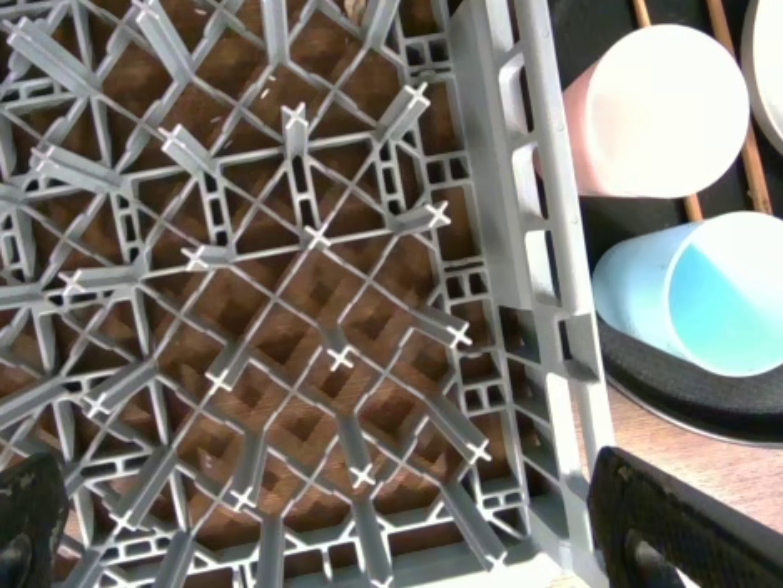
Input: If the cup were pushed to the right in the image, would it end up nearer the photo's centre?
Output: no
Input: Starting from the centre of the picture, which direction leads toward the cup, left or right?
Output: right
